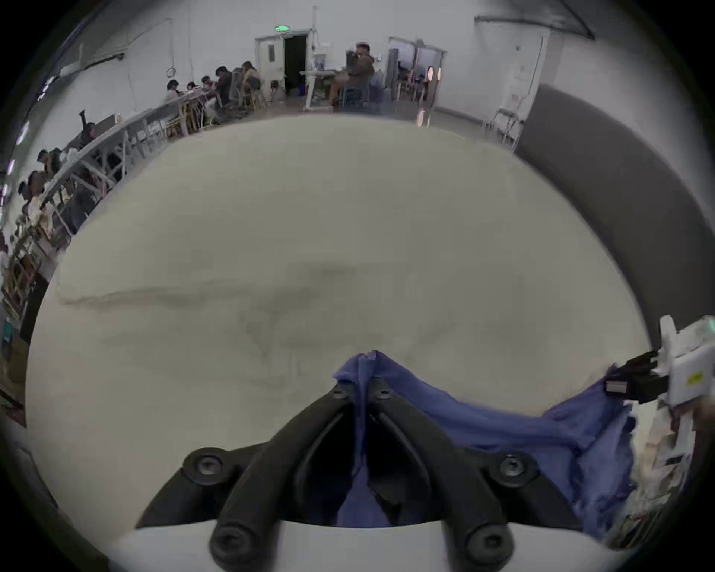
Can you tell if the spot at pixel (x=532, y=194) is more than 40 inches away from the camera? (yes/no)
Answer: no
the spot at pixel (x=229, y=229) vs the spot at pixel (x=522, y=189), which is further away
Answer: spot at pixel (x=522, y=189)
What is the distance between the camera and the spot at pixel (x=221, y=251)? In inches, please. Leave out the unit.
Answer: 9.9
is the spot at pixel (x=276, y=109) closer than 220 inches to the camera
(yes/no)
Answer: yes
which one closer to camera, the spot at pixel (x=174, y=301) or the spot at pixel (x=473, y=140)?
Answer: spot at pixel (x=174, y=301)
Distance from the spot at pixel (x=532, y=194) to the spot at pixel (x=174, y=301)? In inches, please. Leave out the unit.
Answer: 35.9
